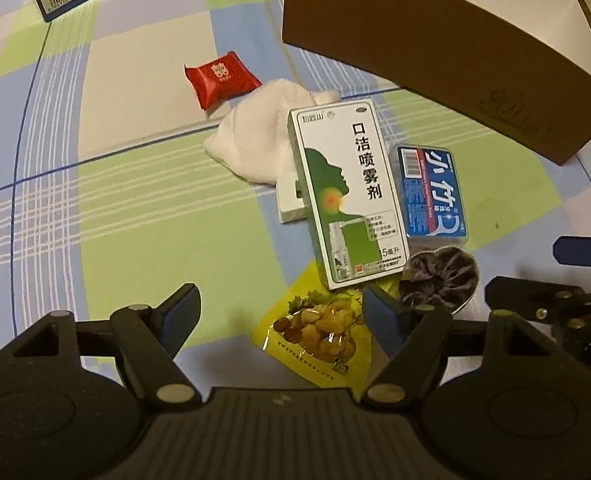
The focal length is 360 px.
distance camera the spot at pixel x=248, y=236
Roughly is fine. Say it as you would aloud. twenty-six centimetres
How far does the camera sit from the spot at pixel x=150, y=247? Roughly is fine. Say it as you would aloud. twenty-five centimetres
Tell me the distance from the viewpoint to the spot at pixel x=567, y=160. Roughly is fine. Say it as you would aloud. thirty centimetres
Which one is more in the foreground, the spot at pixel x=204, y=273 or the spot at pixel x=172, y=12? the spot at pixel x=204, y=273
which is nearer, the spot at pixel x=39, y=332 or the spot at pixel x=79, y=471 the spot at pixel x=79, y=471
